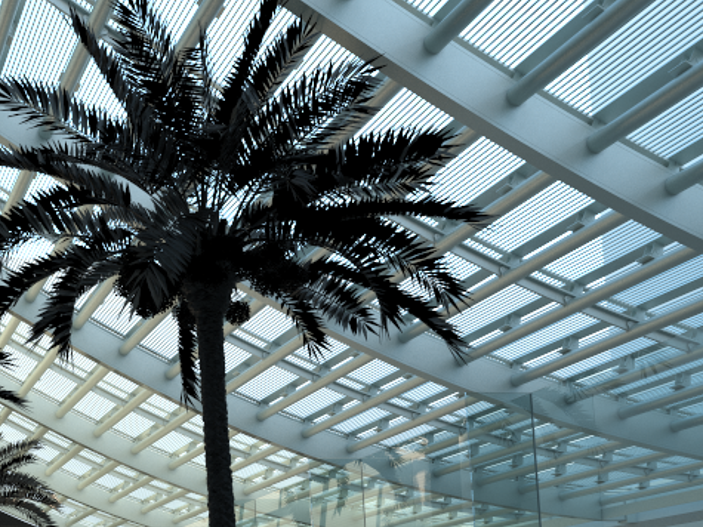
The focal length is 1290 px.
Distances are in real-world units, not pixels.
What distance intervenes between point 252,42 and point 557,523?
213 inches

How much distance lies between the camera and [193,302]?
11931 millimetres

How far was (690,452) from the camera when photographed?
7504mm

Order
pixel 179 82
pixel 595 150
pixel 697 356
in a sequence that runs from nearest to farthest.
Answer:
pixel 697 356, pixel 179 82, pixel 595 150

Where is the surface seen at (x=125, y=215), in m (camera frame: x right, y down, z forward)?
(-2.26, -0.48, 13.17)

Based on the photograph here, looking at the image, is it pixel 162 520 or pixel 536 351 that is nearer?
pixel 536 351

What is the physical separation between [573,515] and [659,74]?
5.64 meters

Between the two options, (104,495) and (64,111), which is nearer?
(64,111)

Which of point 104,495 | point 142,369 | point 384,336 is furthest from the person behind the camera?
point 104,495

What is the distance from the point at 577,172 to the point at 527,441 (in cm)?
496

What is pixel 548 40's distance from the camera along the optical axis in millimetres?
12968

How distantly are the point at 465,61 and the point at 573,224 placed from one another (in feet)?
9.34

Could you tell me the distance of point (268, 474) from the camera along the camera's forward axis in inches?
1141

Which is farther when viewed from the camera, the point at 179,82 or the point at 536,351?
the point at 536,351

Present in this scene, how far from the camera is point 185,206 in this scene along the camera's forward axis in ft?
38.4

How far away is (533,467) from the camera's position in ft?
29.3

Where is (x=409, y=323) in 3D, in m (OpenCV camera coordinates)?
(0.84, 0.88, 19.24)

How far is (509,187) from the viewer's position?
14889 mm

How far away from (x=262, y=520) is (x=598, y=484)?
6190 millimetres

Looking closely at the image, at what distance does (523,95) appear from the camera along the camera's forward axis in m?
13.1

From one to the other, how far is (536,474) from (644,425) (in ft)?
3.99

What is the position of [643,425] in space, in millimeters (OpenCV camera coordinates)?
(1754, 976, 7922)

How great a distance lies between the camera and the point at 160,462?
29538 millimetres
